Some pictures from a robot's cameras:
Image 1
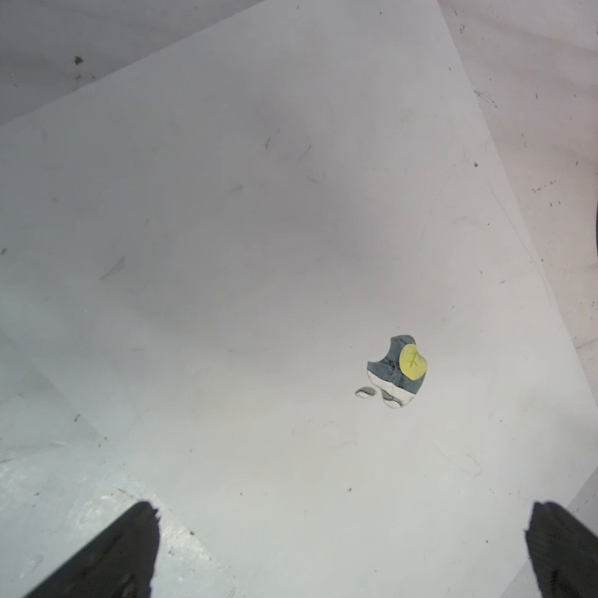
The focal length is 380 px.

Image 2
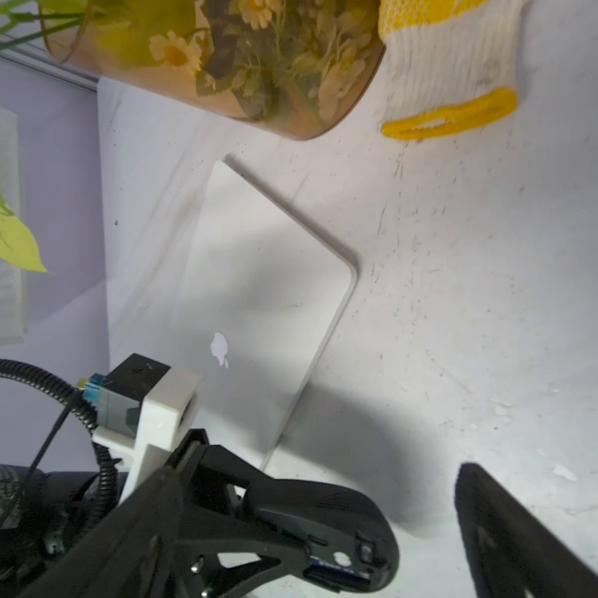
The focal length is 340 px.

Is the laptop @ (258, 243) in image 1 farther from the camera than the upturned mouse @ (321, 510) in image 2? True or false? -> False.
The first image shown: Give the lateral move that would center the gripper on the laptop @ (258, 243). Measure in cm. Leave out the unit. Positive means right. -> -3.8
